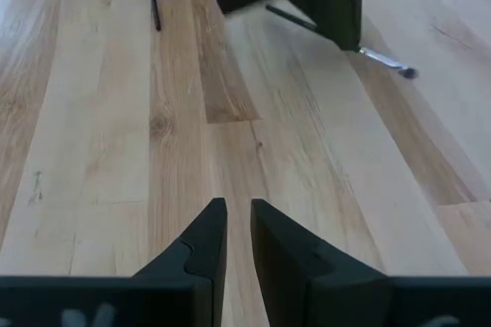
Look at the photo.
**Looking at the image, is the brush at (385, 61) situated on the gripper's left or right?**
Right.

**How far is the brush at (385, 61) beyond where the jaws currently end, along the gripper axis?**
19 cm.

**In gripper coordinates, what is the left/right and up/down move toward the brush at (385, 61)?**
Right 14 cm / up 3 cm.

